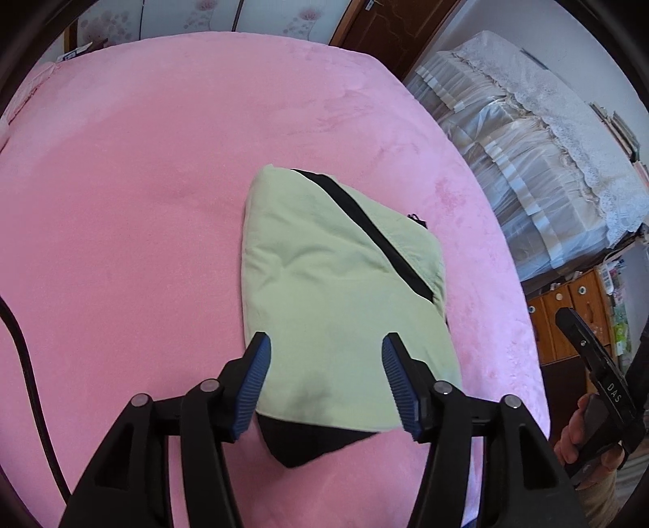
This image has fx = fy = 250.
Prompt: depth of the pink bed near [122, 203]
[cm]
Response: 25.5 cm

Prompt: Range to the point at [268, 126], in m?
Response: 0.403 m

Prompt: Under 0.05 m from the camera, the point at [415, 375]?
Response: no

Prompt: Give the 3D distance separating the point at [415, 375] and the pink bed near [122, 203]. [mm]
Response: 384 mm

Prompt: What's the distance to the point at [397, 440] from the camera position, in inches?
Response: 10.4 in

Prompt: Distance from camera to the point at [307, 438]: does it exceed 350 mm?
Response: no

